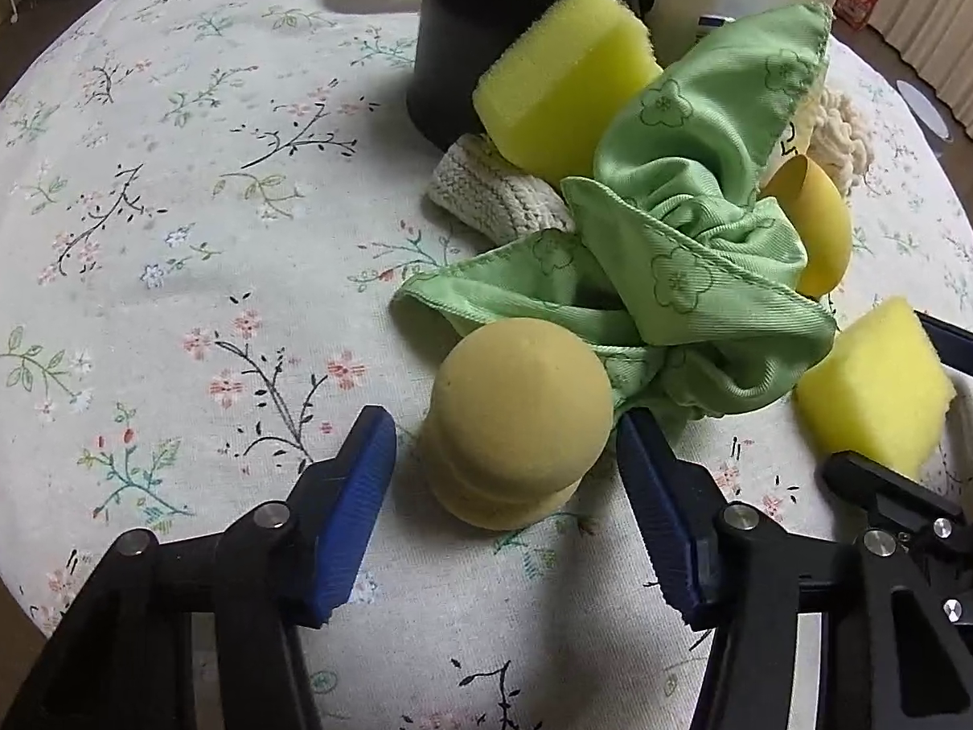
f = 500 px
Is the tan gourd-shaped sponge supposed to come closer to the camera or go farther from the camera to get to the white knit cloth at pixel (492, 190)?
Farther.
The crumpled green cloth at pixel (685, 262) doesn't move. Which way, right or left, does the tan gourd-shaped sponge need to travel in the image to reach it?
Right.
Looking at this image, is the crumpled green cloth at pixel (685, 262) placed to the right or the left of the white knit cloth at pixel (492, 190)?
Right.
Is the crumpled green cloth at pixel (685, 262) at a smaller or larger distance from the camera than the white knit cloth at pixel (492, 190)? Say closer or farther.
Closer.
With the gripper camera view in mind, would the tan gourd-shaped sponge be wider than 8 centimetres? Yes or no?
No.
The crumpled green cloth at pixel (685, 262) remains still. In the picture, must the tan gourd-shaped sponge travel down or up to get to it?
Up.
